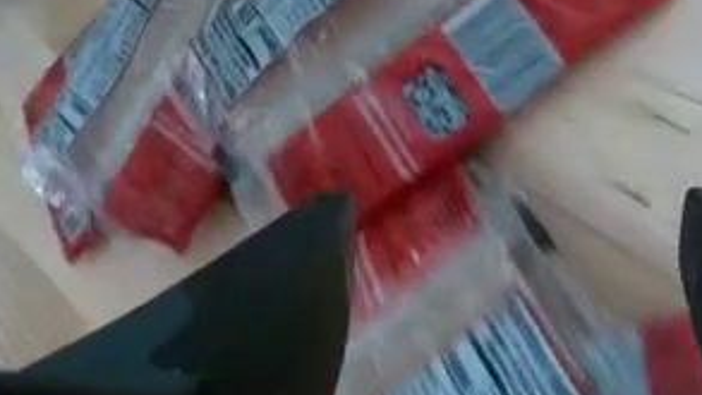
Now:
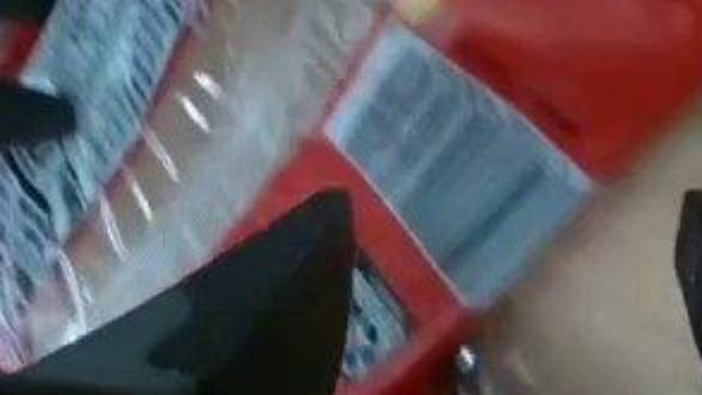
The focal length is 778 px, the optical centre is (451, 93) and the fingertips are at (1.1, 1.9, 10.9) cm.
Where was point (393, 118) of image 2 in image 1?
[481, 23]
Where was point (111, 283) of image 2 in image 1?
[290, 94]
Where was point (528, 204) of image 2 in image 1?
[535, 67]
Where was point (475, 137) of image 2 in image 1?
[520, 36]
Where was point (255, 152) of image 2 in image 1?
[401, 31]
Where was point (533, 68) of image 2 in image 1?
[550, 12]
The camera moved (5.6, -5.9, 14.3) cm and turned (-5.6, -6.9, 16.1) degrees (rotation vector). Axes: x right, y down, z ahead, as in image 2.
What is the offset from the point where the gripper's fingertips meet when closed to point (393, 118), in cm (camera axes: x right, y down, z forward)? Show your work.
Match in image 1: (481, 23)
Lens distortion: small
With the camera's turn undone = (481, 23) rotated by (5.6, 6.9, -16.1) degrees = (544, -74)
Shift in y = -74 − 118 = -192 px
Pixels from centre = -74 − 93 = -167 px
Depth = (focal length × move down − pixels from centre × move ahead) ÷ shift = (778 × (-5.9) − (-167) × 14.3) ÷ (-192) = (-4590.2 − (-2388.1)) ÷ (-192) = -2202.1 ÷ (-192) = 11.5 cm
Right of the camera = (x − centre x) × depth ÷ focal length = (393 − 451) × 11.5 ÷ 778 = -0.9 cm
Down from the camera = (y − centre y) × depth ÷ focal length = (118 − 93) × 11.5 ÷ 778 = 0.4 cm
From the fingertips = (right, down, depth) − fingertips = (-0.9, 0.4, 11.5) − (1.1, 1.9, 10.9) = (-2.0, -1.5, 0.6) cm
Between the fingers? maybe
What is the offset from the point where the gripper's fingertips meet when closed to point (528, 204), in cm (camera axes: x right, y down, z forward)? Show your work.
Match in image 1: (535, 67)
Lens distortion: small
With the camera's turn undone = (535, 67) rotated by (5.6, 6.9, -16.1) degrees = (610, -46)
Shift in y = -46 − 204 = -250 px
Pixels from centre = -46 − 93 = -139 px
Depth = (focal length × move down − pixels from centre × move ahead) ÷ shift = (778 × (-5.9) − (-139) × 14.3) ÷ (-250) = (-4590.2 − (-1987.7)) ÷ (-250) = -2602.5 ÷ (-250) = 10.4 cm
Right of the camera = (x − centre x) × depth ÷ focal length = (528 − 451) × 10.4 ÷ 778 = 1.0 cm
Down from the camera = (y − centre y) × depth ÷ focal length = (204 − 93) × 10.4 ÷ 778 = 1.5 cm
From the fingertips = (right, down, depth) − fingertips = (1.0, 1.5, 10.4) − (1.1, 1.9, 10.9) = (-0.1, -0.4, -0.5) cm
Between the fingers? yes
